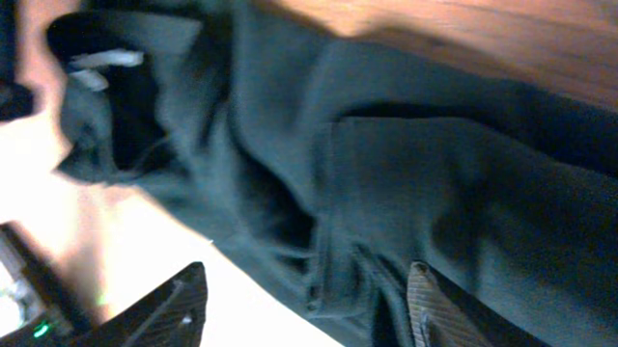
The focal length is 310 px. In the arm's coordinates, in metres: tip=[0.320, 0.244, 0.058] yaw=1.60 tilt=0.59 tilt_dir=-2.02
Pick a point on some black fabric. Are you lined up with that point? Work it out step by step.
Black fabric: at (354, 160)
Spot straight below the gripper: (350, 248)
Offset right in the picture ≈ 0.001 m
Offset up in the picture ≈ 0.035 m
Picture right, in the arm's axes = (cos(yaw), sin(yaw)) = (cos(1.60), sin(1.60)) = (-0.029, 1.000)
Picture up, in the arm's axes = (-sin(yaw), cos(yaw)) = (-1.000, -0.029)
Move = offset right * picture right + offset up * picture up = 0.001 * (-0.029, 1.000) + 0.035 * (-1.000, -0.029) = (-0.035, 0.000) m
Goal = tip + move = (0.320, 0.244) + (-0.035, 0.000) = (0.285, 0.244) m
Length of the move = sqrt((-0.035)^2 + 0.000^2) = 0.035 m
Lined up (within 0.02 m)? 0.035 >= 0.02, so no
